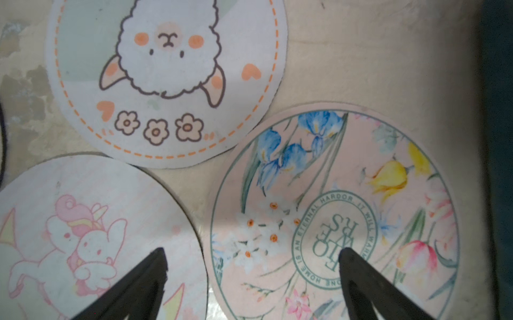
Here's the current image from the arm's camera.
Question: If the photo were mistakenly rotated 180 degrees and then flipped left-to-right, which side of centre would the sheep coaster at (166, 83) be on, left or right?
Answer: left

Question: To keep a napkin apart from the unicorn coaster at (83, 235), which side of the photo, right or left, should it be placed on?
Answer: right

Question: If I flick the sheep coaster at (166, 83) sideways toward whichever left-or-right border of the image is farthest, does it go left or right?
Answer: right

